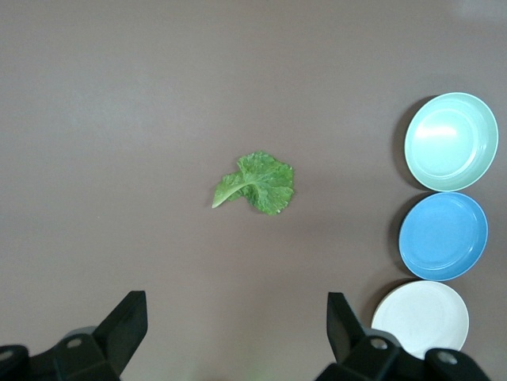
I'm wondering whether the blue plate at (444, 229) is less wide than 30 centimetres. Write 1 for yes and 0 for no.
1

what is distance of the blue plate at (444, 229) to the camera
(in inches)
26.2 inches

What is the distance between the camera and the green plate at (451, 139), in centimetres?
63.1 centimetres

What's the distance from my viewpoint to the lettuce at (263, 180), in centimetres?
60.9 centimetres

